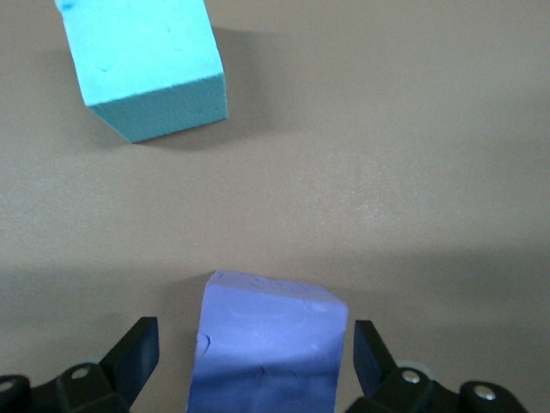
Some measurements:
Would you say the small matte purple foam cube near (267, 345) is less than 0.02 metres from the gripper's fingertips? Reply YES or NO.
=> NO
